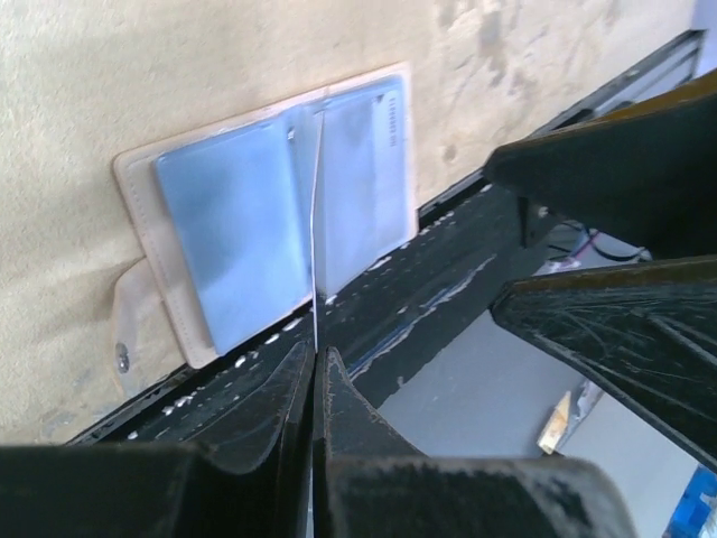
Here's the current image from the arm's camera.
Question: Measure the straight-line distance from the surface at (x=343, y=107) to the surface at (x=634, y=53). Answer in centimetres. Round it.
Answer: Roughly 39 cm.

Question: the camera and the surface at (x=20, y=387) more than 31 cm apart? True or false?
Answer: False.

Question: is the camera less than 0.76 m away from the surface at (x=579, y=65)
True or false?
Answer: True.

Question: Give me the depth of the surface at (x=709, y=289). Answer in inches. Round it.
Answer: Roughly 4 in.

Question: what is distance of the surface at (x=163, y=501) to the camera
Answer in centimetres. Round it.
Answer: Roughly 3 cm.

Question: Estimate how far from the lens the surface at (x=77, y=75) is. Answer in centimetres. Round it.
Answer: Roughly 15 cm.

